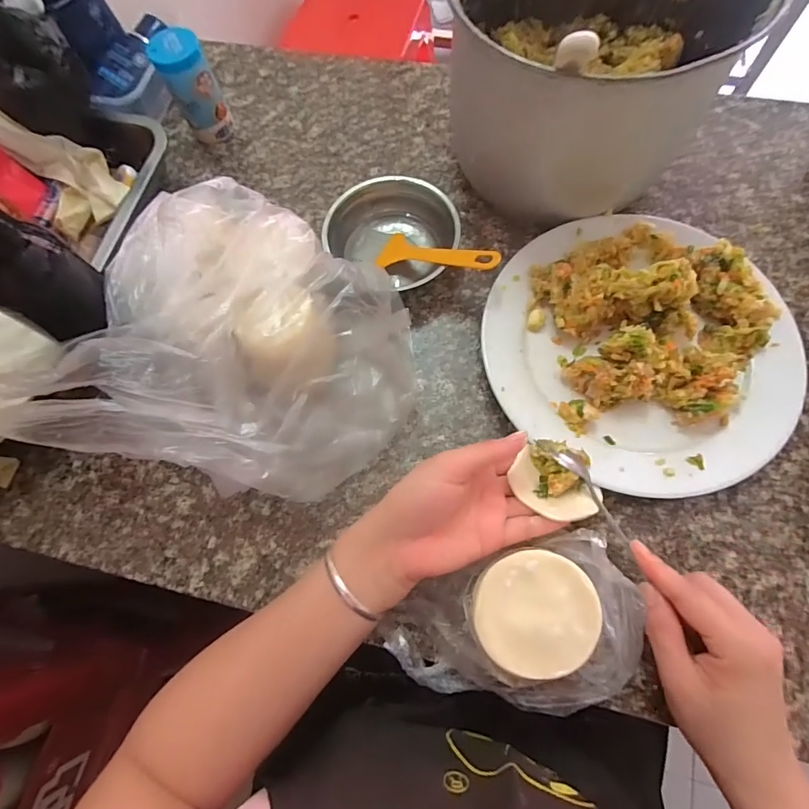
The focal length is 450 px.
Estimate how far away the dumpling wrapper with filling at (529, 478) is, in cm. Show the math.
Edges: (517, 454), (596, 514)
Physical span: about 7.1 cm
Apparent span = sqrt((596 - 517)^2 + (514 - 454)^2) = 99 px
Depth = focal length * physical span / apparent span = 450 * 7.1 / 99 = 32.3 cm
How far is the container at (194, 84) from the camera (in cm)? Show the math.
Edges: (160, 29), (227, 139)
Physical span: about 13.0 cm
Apparent span = sqrt((227 - 160)^2 + (139 - 29)^2) = 129 px
Depth = focal length * physical span / apparent span = 450 * 13.0 / 129 = 45.3 cm
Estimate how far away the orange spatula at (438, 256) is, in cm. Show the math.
Edges: (379, 253), (501, 256)
Physical span: about 10.6 cm
Apparent span = sqrt((501 - 379)^2 + (256 - 253)^2) = 122 px
Depth = focal length * physical span / apparent span = 450 * 10.6 / 122 = 39.1 cm
